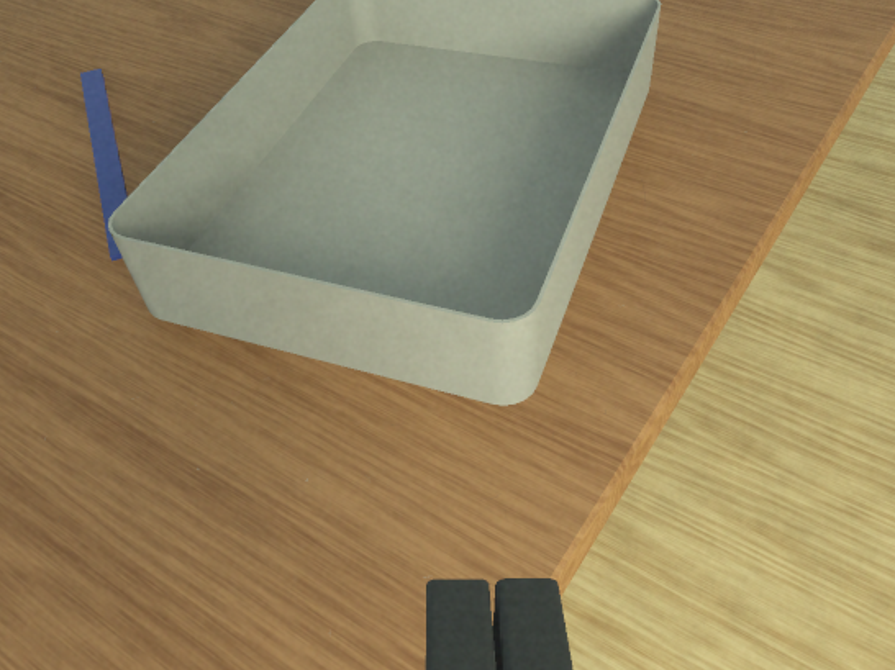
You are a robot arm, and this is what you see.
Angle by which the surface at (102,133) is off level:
0 deg
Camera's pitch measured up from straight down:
42 deg
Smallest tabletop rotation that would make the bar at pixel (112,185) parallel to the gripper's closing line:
70 deg
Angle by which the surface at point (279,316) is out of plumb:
0 deg
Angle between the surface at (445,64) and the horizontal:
0 deg
